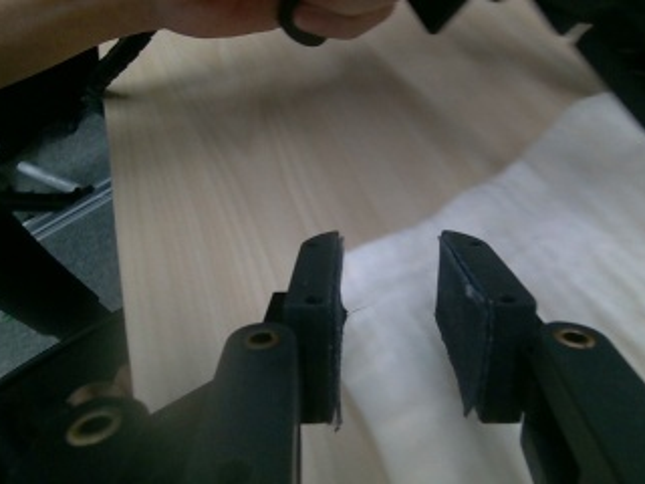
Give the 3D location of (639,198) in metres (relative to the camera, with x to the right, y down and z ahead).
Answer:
(0.105, -0.014, 0.137)

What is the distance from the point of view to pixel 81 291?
1.356 ft

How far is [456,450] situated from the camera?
0.393 feet

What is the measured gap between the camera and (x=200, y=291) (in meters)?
0.177

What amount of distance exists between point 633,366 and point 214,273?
0.146m

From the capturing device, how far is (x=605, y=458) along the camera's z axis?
0.145ft

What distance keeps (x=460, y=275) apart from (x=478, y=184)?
88 mm

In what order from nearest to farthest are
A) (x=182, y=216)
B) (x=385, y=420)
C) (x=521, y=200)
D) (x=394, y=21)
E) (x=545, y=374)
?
(x=545, y=374) → (x=385, y=420) → (x=521, y=200) → (x=182, y=216) → (x=394, y=21)

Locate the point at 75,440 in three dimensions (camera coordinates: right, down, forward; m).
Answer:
(-0.032, 0.026, 0.059)

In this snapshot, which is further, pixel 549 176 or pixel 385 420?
pixel 549 176

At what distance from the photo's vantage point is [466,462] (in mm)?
117

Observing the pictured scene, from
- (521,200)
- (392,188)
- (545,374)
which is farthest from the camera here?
(392,188)

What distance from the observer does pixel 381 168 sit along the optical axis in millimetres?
178

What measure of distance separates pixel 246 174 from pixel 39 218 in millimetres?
1438

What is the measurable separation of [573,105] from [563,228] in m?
0.056

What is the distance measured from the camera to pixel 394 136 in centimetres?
18.5

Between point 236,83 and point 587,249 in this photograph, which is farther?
point 236,83

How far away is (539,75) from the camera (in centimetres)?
17.5

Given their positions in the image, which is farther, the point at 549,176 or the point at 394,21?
the point at 394,21

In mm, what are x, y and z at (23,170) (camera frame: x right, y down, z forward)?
(-973, -234, 1488)

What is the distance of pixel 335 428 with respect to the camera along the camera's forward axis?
0.439 feet

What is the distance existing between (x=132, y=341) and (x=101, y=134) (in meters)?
1.528
